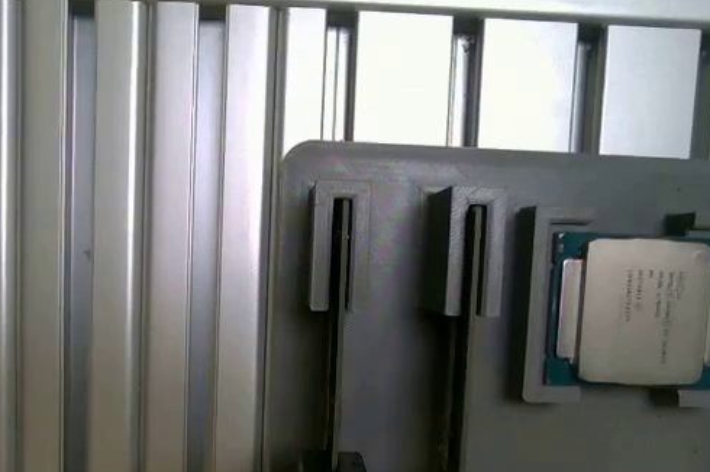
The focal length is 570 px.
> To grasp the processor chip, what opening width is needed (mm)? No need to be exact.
38 mm.
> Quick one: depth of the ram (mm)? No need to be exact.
167 mm.
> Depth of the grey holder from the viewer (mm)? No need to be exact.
177 mm.
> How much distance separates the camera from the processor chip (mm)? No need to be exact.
162 mm.
